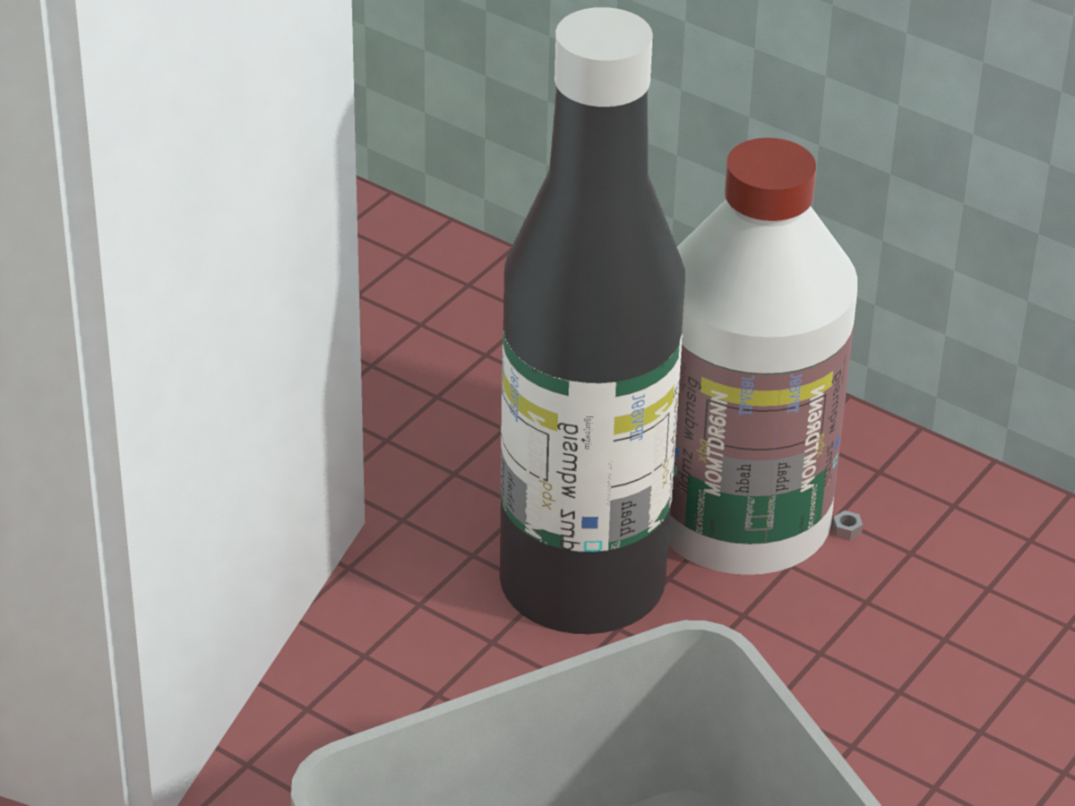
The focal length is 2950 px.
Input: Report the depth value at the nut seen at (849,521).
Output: 108.5 cm
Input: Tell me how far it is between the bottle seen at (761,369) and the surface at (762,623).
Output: 9.9 cm
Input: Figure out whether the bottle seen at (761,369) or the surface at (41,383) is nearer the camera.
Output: The surface at (41,383)
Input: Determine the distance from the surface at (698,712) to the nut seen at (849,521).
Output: 15.4 cm
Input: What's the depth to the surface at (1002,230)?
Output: 134.9 cm
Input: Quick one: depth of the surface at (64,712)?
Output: 93.6 cm
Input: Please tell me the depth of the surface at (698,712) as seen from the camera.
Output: 95.6 cm
